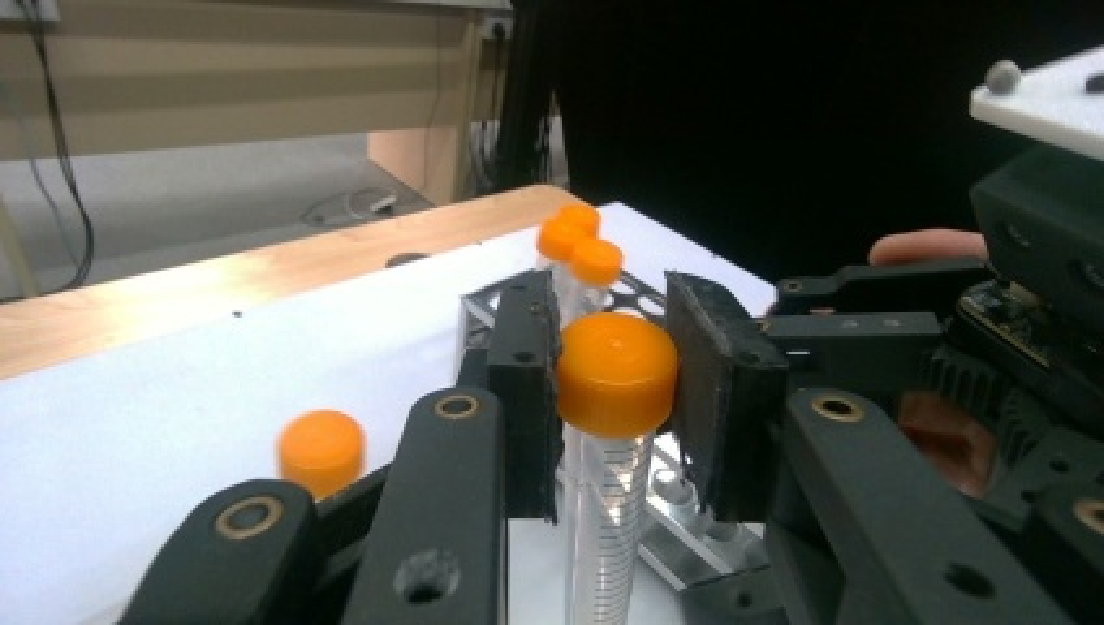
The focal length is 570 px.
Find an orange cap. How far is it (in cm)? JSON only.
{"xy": [618, 358], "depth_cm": 8.9}
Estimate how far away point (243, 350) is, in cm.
33.1
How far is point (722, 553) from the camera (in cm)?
22.4
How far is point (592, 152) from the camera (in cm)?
150.7
